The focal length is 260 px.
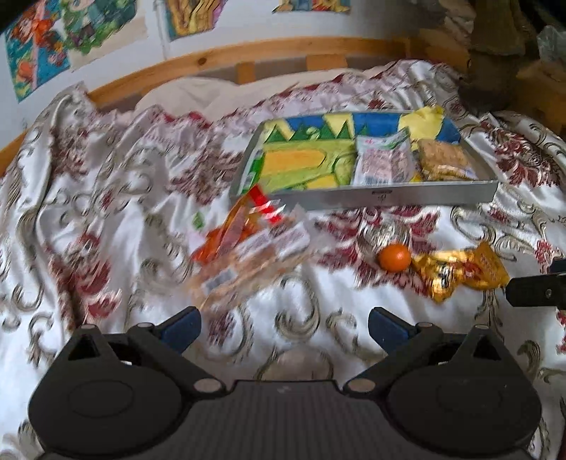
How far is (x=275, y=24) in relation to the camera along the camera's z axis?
530mm

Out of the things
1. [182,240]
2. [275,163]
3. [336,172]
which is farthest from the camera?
[275,163]

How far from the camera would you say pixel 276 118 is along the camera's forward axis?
1.549ft

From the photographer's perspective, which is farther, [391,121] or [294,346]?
[391,121]

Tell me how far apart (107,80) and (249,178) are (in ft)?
1.95

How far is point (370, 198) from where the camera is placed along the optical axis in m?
0.29

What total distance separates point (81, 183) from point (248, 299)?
389mm

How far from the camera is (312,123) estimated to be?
46.2 centimetres

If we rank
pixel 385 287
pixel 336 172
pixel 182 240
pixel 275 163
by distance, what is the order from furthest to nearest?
pixel 275 163 > pixel 336 172 > pixel 182 240 > pixel 385 287

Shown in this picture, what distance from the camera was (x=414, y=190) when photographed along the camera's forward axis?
0.27m

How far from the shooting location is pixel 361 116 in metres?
0.44

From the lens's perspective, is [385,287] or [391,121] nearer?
[385,287]

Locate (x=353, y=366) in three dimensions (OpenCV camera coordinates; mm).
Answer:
(53, 94, 185)

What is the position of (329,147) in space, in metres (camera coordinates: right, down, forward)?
(0.074, -0.167, 0.419)

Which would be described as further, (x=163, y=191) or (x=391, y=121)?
(x=391, y=121)

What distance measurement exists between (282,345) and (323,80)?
60.2cm

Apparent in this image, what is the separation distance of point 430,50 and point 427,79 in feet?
0.77

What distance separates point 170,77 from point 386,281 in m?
0.67

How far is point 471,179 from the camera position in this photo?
26.4 centimetres

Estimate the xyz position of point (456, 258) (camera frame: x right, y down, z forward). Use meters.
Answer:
(0.186, 0.013, 0.241)

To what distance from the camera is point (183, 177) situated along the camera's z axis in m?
0.42

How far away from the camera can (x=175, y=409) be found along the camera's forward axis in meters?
0.05

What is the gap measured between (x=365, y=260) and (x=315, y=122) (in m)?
0.32
